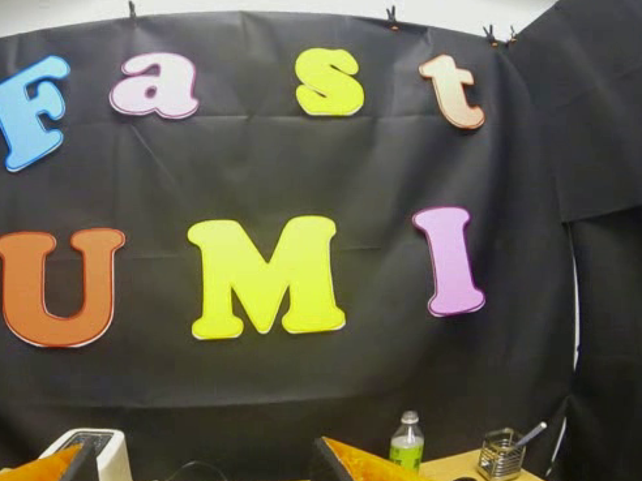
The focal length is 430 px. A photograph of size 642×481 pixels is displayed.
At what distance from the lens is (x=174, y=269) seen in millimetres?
860

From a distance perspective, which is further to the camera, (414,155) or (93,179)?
(414,155)

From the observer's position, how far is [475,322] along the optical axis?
945 millimetres

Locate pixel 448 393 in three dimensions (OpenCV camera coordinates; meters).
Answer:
(0.320, 0.394, 0.902)

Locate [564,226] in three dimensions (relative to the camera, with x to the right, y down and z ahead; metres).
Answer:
(0.673, -0.054, 1.000)

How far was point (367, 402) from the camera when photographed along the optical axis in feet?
2.881

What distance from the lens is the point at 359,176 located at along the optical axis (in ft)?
3.356

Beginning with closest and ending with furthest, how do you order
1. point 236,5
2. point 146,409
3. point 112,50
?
1. point 146,409
2. point 112,50
3. point 236,5

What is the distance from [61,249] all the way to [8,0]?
1269 mm

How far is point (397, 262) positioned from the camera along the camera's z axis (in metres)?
0.964

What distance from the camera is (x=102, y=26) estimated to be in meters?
0.960

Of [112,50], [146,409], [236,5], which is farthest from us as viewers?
[236,5]

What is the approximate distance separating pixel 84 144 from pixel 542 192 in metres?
1.192

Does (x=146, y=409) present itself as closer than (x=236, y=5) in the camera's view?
Yes

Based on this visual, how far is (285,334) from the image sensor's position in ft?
2.887

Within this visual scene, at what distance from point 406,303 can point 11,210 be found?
3.171 ft

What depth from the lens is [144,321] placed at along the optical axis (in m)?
0.815

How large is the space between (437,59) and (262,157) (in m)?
0.671

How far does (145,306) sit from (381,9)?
129.0 cm

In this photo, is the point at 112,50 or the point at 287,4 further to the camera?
the point at 287,4

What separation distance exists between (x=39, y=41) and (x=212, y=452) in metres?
1.360

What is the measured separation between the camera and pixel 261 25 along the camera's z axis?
107.4 centimetres

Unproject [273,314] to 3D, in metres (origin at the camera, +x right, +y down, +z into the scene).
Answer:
(-0.101, 0.183, 0.890)
